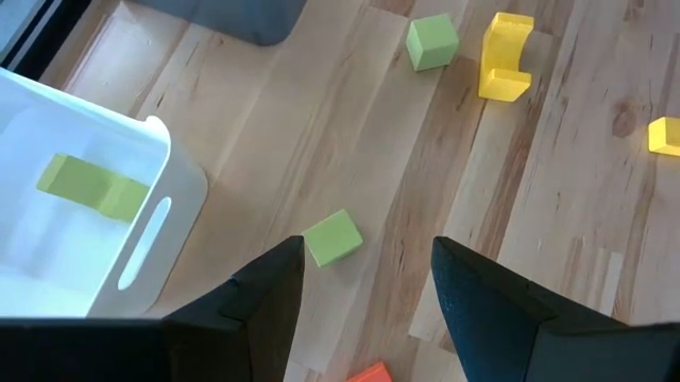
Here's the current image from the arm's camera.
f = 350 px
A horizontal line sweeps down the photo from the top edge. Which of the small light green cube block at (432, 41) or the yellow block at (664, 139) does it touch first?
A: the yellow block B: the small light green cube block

B

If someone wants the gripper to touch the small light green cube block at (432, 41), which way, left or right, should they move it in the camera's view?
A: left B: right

B

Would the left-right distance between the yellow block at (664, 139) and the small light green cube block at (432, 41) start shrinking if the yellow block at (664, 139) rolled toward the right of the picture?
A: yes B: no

B

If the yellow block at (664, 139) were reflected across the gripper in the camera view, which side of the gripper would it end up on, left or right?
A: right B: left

B

